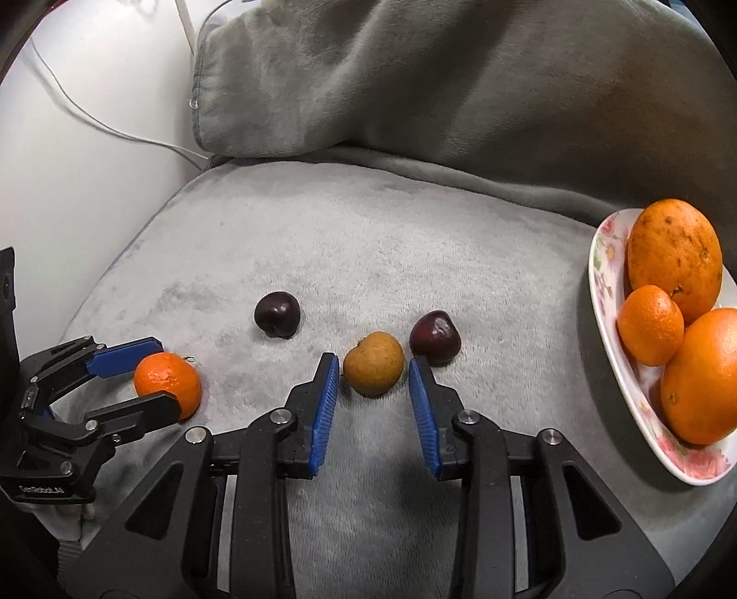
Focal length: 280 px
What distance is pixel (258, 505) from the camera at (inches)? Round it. 2 in
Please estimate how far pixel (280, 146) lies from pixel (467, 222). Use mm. 213 mm
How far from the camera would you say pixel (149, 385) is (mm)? 104 mm
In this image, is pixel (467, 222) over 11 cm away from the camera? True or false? true
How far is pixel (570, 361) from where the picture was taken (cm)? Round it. 11 cm
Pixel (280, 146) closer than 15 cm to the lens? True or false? false
